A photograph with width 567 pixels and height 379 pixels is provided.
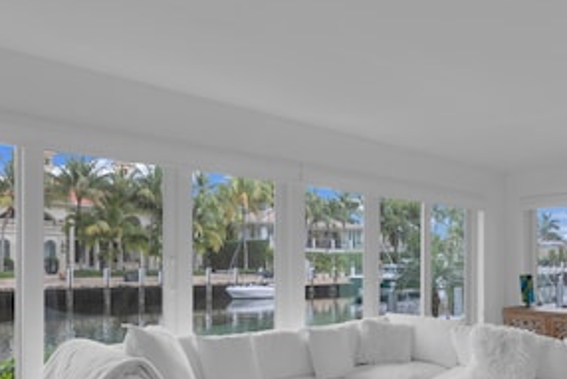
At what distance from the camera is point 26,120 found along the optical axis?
3484mm

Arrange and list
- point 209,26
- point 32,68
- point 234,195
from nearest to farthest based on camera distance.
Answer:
point 209,26 < point 32,68 < point 234,195

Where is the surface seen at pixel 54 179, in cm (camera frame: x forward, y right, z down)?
(364, -131, -3)

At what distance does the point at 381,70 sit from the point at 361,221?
2.07m

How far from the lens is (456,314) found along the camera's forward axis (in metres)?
5.96

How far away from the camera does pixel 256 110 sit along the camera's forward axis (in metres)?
4.33

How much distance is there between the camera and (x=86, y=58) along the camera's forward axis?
347 centimetres

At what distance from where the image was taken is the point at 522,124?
4.34 m

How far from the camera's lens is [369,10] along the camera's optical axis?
2617 millimetres

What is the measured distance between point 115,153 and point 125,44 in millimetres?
789

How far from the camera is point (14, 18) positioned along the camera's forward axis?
2.99 meters

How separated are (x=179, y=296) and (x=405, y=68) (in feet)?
6.87

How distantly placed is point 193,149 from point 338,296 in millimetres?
1833

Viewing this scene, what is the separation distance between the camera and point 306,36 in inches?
116

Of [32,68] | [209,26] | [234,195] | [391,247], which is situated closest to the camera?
[209,26]

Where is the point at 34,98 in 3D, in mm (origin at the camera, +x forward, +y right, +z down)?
(3515, -1335, -473)

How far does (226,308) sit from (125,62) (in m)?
1.79

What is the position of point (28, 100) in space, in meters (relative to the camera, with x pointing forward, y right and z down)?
(3.50, -1.36, -0.46)

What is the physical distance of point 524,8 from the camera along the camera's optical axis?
248cm

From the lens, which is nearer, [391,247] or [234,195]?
[234,195]

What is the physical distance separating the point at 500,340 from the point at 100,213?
272 centimetres

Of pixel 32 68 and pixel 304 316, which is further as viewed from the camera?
pixel 304 316

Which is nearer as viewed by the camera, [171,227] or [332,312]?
[171,227]
